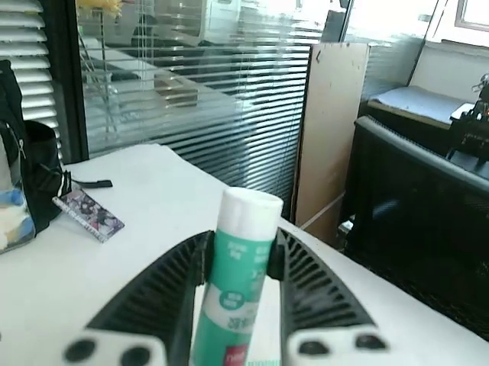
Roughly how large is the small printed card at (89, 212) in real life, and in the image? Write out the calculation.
Physical size ≈ 9.8 cm
Opposite edges: (66, 194), (114, 233)
Size in pixels = √((114 − 66)² + (233 − 194)²) = 62 px
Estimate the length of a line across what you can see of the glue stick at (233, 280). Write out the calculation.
Physical size ≈ 2.0 cm
Opposite edges: (210, 275), (262, 286)
Size in pixels = √((262 − 210)² + (286 − 275)²) = 53 px
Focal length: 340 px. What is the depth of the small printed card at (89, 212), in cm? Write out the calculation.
Distance from the camera = focal length × physical size / size in pixels = 340 × 9.8 / 62 = 53.7 cm
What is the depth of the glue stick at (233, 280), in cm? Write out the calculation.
Distance from the camera = focal length × physical size / size in pixels = 340 × 2.0 / 53 = 12.8 cm
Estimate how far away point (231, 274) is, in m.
0.127
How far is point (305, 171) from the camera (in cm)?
117.9
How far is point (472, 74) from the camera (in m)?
1.618
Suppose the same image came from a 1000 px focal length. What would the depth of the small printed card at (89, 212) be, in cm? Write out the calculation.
Distance from the camera = focal length × physical size / size in pixels = 1000 × 9.8 / 62 = 158.1 cm
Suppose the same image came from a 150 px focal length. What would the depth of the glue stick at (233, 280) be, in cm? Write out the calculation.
Distance from the camera = focal length × physical size / size in pixels = 150 × 2.0 / 53 = 5.7 cm
